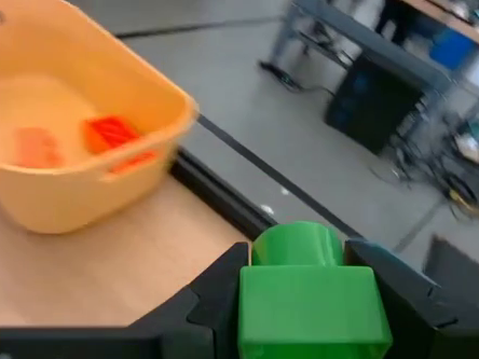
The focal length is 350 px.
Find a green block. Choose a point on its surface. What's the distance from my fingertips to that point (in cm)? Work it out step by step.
Where the fingertips would meet: at (295, 254), depth ~ 10.9 cm
Green block: at (314, 328), depth ~ 7.2 cm
Ahead = object depth - fingertip depth = 7.2 - 10.9 = -3.7 cm
Right of the fingertips ~ 0.0 cm
Down from the fingertips ~ 0.9 cm
Total distance = sqrt(ahead**2 + right**2 + down**2) = sqrt((-3.7)**2 + 0.0**2 + 0.9**2) = 3.8 cm
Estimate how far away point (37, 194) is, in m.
0.203
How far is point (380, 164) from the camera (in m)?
2.161
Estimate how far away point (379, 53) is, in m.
1.943
